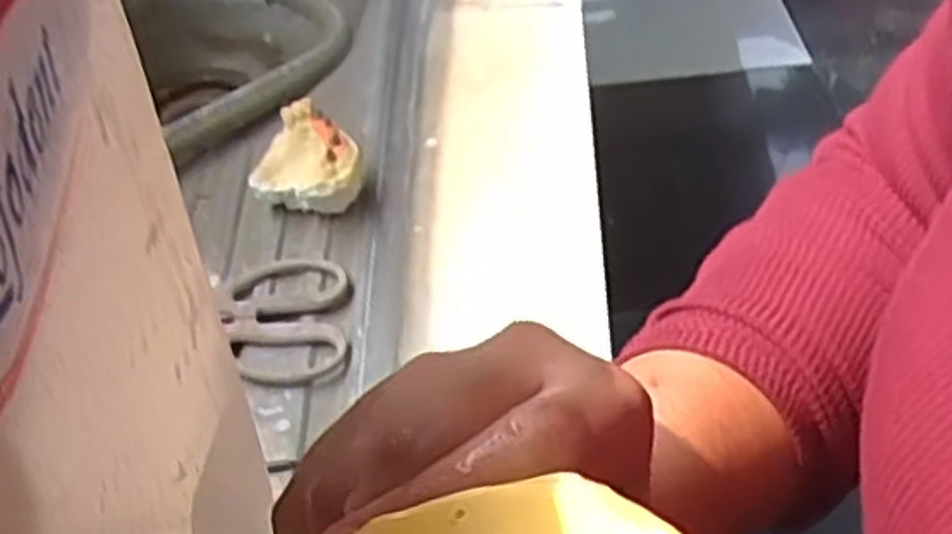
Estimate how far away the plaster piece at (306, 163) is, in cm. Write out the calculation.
Opposite edges: (310, 98), (261, 200)
Actual size ≈ 6.4 cm
Apparent size = √((310 - 261)² + (200 - 98)²) = 113 px
Focal length ≈ 1020 px
Depth = focal length · actual size / apparent size = 1020 · 6.4 / 113 = 57.8 cm
